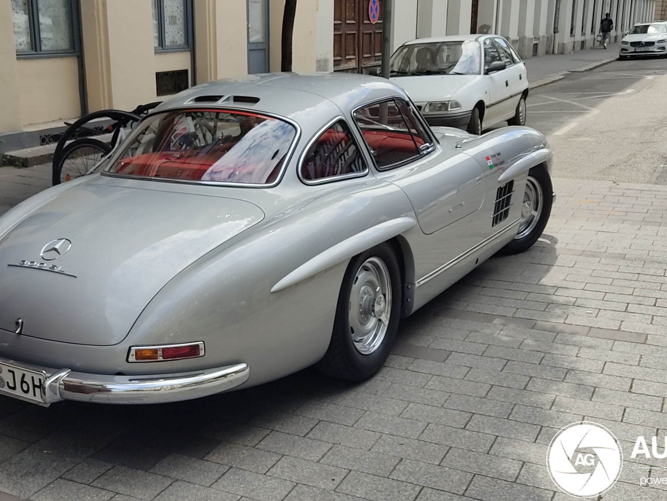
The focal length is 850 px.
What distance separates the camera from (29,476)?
11.1 ft

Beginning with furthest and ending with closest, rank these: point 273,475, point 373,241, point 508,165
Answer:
point 508,165 → point 373,241 → point 273,475

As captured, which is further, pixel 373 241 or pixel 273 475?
pixel 373 241

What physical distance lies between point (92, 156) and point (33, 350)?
16.2ft

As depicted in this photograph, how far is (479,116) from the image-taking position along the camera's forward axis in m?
12.1

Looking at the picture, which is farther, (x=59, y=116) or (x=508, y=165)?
(x=59, y=116)

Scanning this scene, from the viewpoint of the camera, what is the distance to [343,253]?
3985 mm

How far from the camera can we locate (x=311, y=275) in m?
3.79

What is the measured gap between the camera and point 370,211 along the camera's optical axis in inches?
171

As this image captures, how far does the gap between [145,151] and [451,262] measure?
193 cm

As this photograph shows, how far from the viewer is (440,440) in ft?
12.4

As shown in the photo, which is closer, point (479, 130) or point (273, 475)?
point (273, 475)

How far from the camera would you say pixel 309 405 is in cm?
413

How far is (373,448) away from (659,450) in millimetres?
1211

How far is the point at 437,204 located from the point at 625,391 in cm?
142

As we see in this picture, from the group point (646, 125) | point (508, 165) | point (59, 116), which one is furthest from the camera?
point (646, 125)

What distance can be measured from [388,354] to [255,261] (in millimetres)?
1322

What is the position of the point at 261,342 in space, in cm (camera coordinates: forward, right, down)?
(361, -31, 39)

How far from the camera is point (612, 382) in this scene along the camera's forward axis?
442 centimetres

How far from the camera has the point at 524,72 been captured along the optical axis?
46.5 feet

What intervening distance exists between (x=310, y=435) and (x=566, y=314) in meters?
2.32

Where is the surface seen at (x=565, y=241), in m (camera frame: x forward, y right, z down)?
(7.31, 1.94, -0.07)

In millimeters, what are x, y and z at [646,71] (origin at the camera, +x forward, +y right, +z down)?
(28885, 10271, -5903)
